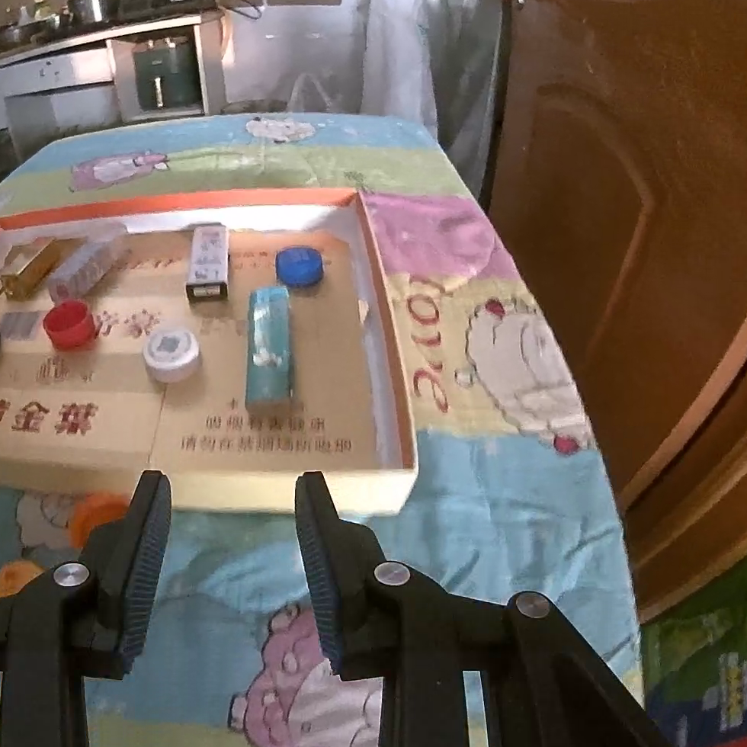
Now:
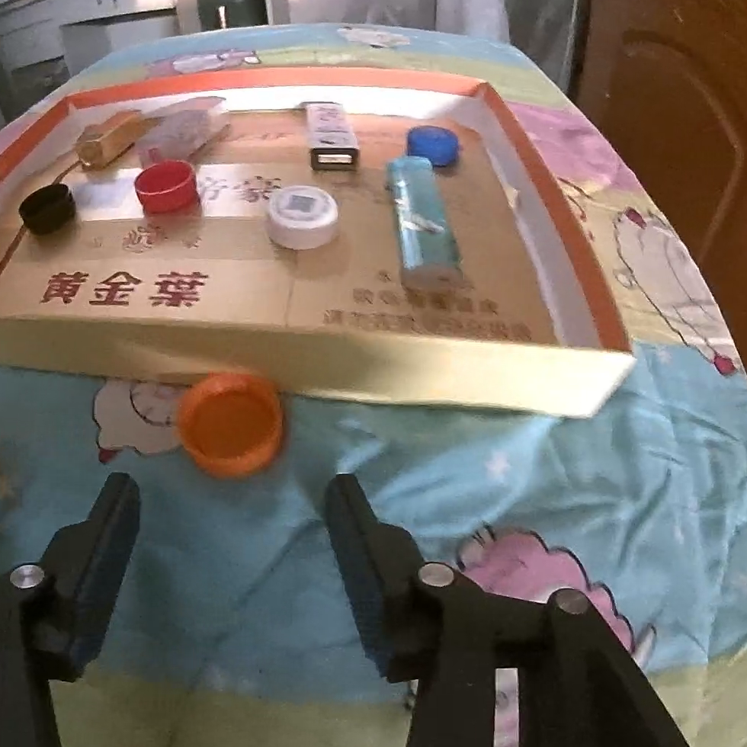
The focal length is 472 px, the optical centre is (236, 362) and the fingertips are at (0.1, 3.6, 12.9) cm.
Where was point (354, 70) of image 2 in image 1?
[239, 190]
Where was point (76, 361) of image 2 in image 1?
[2, 478]
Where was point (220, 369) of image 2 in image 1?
[98, 489]
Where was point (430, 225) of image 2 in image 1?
[272, 358]
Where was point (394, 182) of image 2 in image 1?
[252, 314]
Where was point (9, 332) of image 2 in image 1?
out of view
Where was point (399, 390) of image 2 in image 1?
[232, 502]
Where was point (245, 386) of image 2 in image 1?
[116, 501]
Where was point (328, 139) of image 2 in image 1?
[203, 272]
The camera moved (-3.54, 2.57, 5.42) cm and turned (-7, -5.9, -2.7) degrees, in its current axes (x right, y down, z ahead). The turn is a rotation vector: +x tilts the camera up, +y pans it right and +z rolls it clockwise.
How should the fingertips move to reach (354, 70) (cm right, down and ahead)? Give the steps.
Same point in image 1: (239, 190)
Lens distortion: too large to triangulate
Estimated depth ~ 25.0 cm
Right of the camera ~ 7.4 cm
Down from the camera ~ -18.5 cm
From the fingertips = (right, down, depth) - fingertips = (7.4, -18.5, 25.0) - (0.1, 3.6, 12.9) = (7.3, -22.1, 12.1) cm
Is that point where the fingertips would close? no
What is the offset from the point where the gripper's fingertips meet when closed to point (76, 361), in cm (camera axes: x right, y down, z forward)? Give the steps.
Same point in image 1: (2, 478)
Lens distortion: too large to triangulate
Estimated depth ~ 15.9 cm
Right of the camera ~ -5.6 cm
Down from the camera ~ 0.0 cm
From the fingertips = (right, down, depth) - fingertips = (-5.6, 0.0, 15.9) - (0.1, 3.6, 12.9) = (-5.7, -3.6, 3.0) cm
Is that point where the fingertips would close? no
